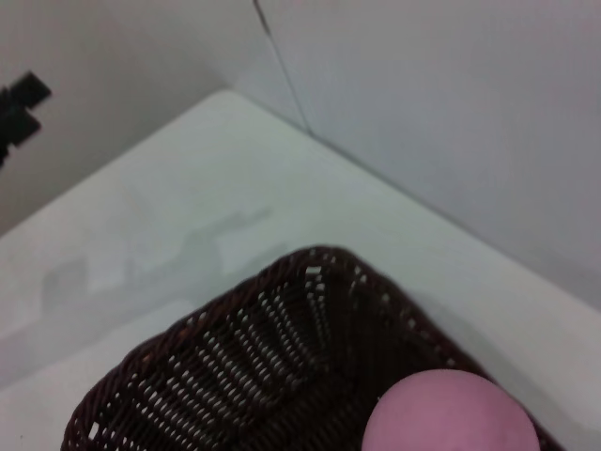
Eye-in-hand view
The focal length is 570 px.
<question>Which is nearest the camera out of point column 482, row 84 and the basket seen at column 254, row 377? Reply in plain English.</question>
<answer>I'd say point column 482, row 84.</answer>
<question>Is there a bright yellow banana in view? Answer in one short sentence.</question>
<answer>No, there is no banana in view.</answer>
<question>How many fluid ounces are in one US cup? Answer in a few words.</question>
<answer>8 fluid ounces</answer>
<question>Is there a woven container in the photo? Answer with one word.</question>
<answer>Yes</answer>
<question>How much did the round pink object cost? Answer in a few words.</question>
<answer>Can't tell from the photo.</answer>
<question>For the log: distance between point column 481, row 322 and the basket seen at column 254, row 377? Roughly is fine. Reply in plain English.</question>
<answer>Looks like 175 mm.</answer>
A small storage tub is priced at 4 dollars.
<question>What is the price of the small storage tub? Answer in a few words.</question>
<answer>4 dollars</answer>
